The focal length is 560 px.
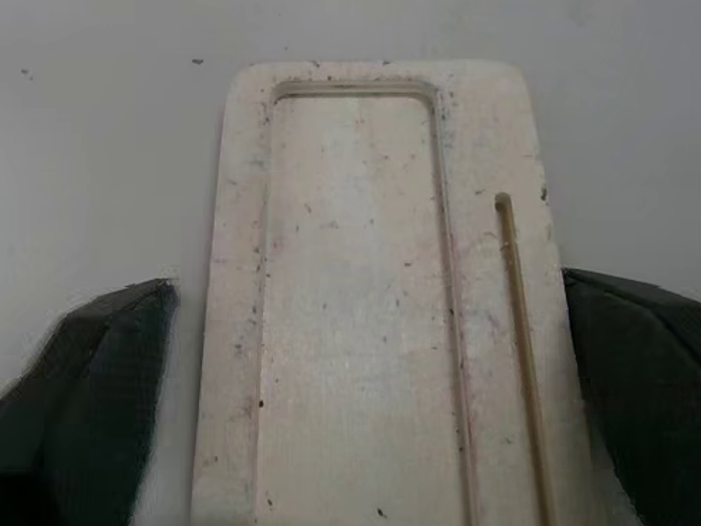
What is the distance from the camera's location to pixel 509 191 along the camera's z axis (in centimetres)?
10.4

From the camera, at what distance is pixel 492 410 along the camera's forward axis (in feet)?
0.293

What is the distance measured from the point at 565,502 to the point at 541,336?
26 mm

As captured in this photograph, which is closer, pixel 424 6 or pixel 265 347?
pixel 265 347

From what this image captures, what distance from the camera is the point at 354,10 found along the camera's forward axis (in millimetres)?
123

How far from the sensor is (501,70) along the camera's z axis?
114mm

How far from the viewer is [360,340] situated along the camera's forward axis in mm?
94

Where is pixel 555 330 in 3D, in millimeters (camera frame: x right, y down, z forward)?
(34, 11, 95)

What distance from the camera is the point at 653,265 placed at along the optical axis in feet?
0.330

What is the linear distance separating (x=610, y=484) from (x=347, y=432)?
0.141ft

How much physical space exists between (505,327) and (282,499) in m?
0.046

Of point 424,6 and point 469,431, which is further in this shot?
point 424,6

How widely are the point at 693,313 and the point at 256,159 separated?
7.5 cm

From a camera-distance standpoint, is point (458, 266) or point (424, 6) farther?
point (424, 6)

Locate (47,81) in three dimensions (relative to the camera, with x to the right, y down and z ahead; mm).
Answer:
(-64, -39, 114)

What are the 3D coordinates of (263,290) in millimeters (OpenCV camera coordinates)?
(-15, 5, 96)

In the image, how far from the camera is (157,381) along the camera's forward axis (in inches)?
3.54

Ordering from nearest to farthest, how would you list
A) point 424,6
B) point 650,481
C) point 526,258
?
point 650,481 < point 526,258 < point 424,6

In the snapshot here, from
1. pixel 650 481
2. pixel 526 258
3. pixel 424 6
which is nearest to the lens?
pixel 650 481

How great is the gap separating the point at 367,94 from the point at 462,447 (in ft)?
0.226

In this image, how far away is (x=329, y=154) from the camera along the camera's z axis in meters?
0.109

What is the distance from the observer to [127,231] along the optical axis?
0.101m

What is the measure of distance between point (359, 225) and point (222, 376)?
3.6cm
